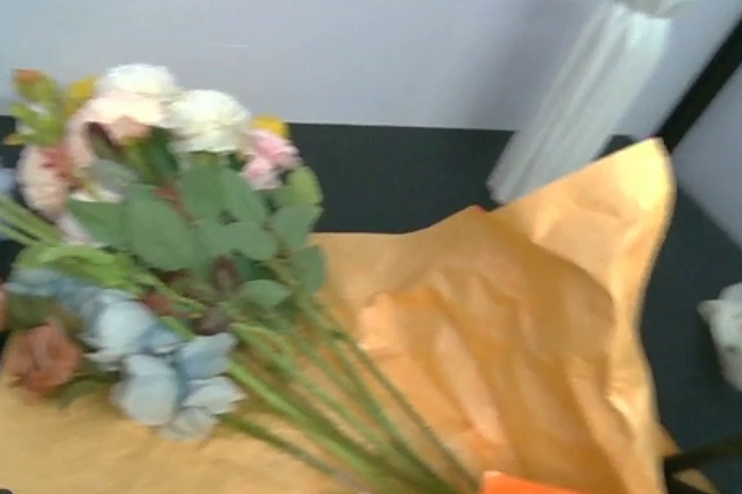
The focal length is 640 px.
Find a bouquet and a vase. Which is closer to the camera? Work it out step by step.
Bouquet: at (159, 208), depth ≈ 38.6 cm
Vase: at (617, 49), depth ≈ 54.1 cm
Compare the depths: 38.6 < 54.1
Closer to the camera: bouquet
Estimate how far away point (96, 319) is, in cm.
38.2
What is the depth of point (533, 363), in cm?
39.0
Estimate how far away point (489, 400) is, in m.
0.446
